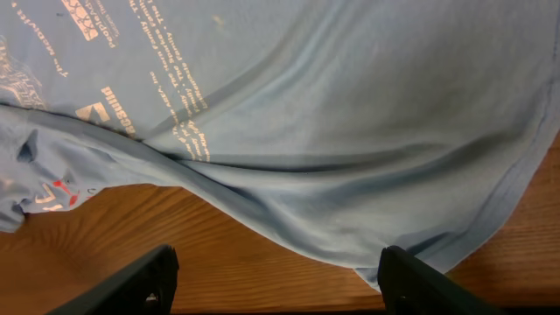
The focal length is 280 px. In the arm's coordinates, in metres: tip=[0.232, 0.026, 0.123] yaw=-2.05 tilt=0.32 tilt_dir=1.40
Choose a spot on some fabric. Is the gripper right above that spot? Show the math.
Fabric: pixel (351, 118)
Where the gripper would land: (334, 115)
Gap right in the picture ≈ 0.012 m
Gap up in the picture ≈ -0.001 m
Picture right, in the arm's axes = (cos(yaw), sin(yaw)) = (cos(-2.05), sin(-2.05)) = (-0.461, -0.887)
Picture up, in the arm's axes = (-sin(yaw), cos(yaw)) = (0.887, -0.461)
Move = gap right * picture right + gap up * picture up = 0.012 * (-0.461, -0.887) + (-0.001) * (0.887, -0.461) = (-0.006, -0.010) m
Target = tip + move = (0.232, 0.026) + (-0.006, -0.010) = (0.226, 0.016) m
Distance to move = sqrt((-0.006)^2 + (-0.010)^2) = 0.012 m
Lined up (within 0.02 m)? 0.012 < 0.02, so yes
